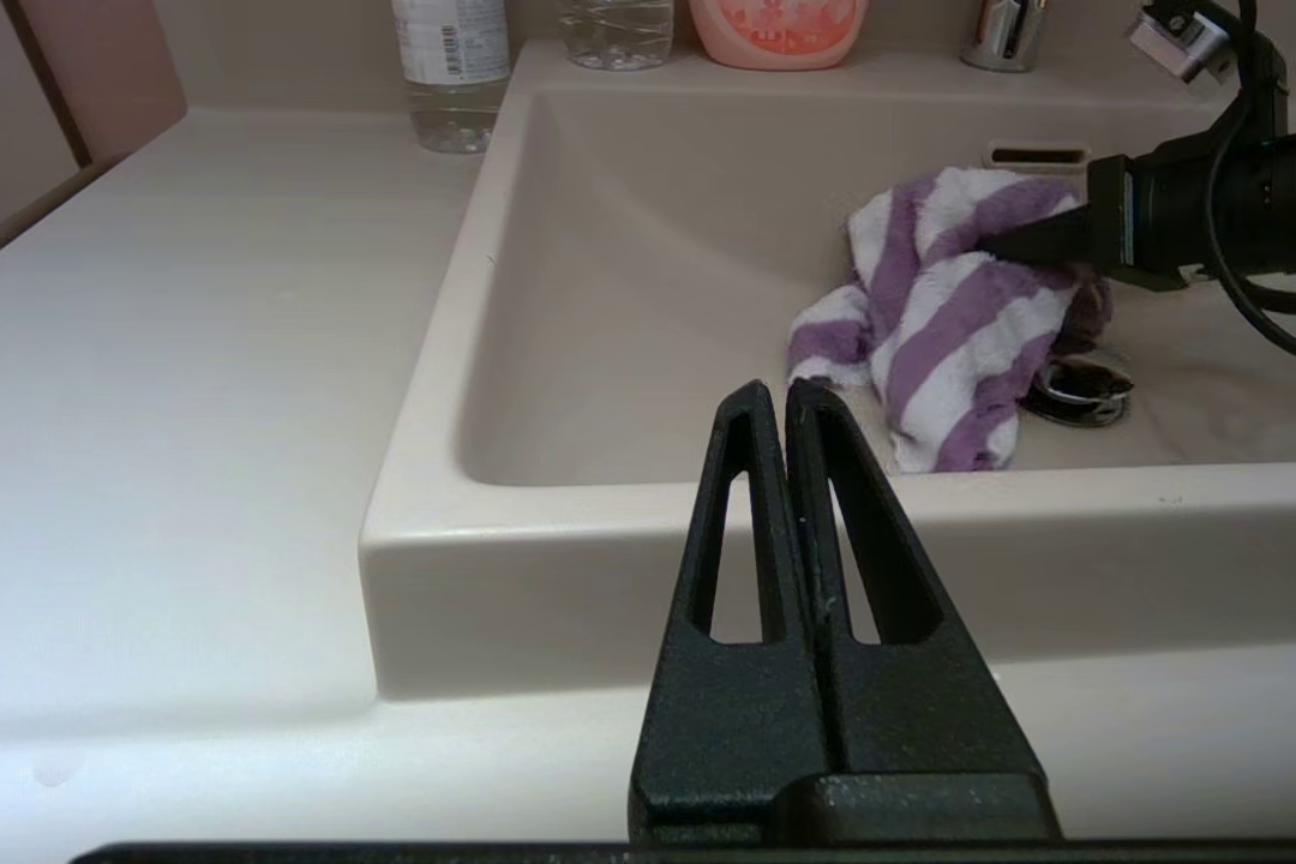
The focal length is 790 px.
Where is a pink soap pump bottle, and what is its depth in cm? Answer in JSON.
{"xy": [763, 34], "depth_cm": 44.1}
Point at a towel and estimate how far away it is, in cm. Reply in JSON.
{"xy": [945, 322], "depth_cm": 36.7}
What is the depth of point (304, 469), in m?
0.254
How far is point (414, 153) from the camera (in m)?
0.454
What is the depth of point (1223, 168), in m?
0.303
